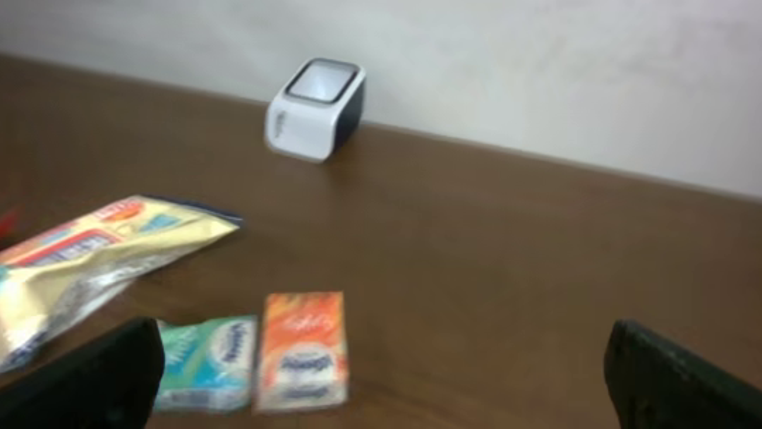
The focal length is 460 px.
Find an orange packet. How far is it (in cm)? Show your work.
Location: (304, 370)
Opposite edges: (261, 351), (345, 351)
Apparent span = 345 − 261 = 84 px
Actual span ≈ 5.0 cm
Depth = focal length × actual span / apparent span = 460 × 5.0 / 84 = 27.4 cm
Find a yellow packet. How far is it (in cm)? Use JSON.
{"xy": [14, 297], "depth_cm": 25.8}
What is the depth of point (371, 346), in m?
0.322
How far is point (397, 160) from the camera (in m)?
0.567
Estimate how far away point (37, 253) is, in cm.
32.1
